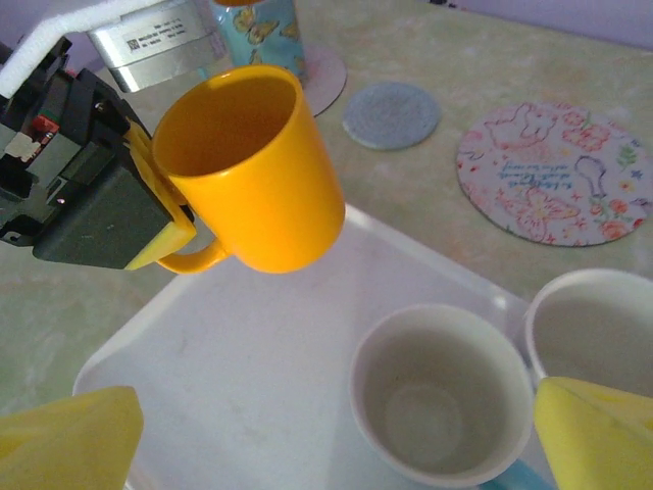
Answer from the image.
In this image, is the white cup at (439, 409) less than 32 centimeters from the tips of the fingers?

Yes.

